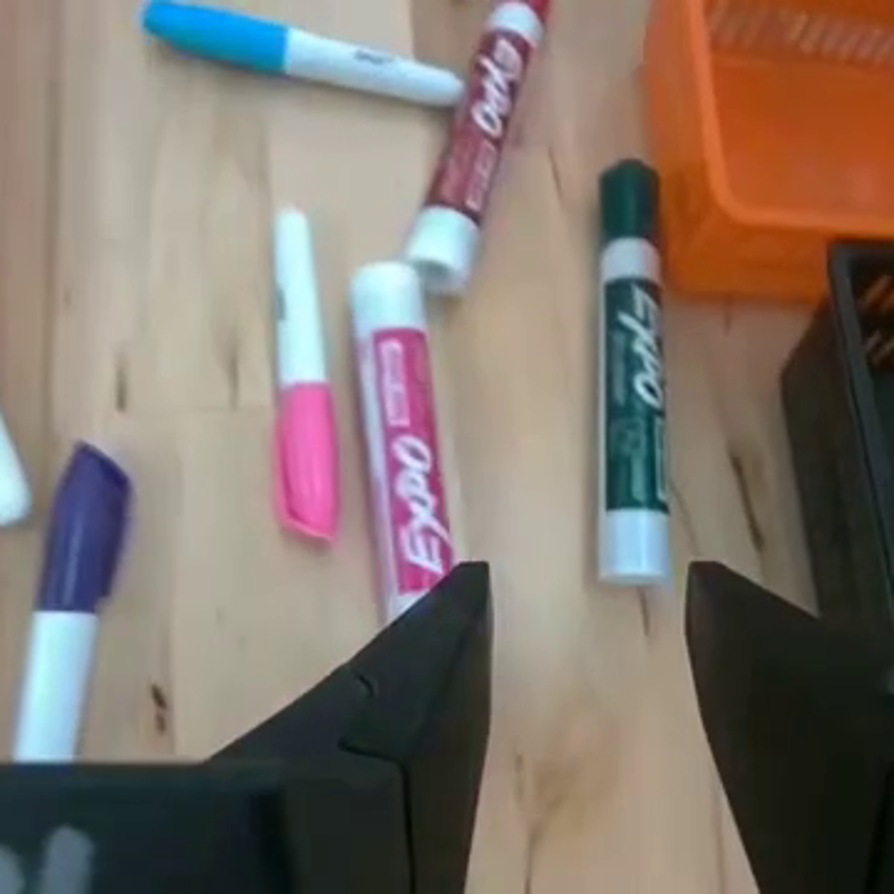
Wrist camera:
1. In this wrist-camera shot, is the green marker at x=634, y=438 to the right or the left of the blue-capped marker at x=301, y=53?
right
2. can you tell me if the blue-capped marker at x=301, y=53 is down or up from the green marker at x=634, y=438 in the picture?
up
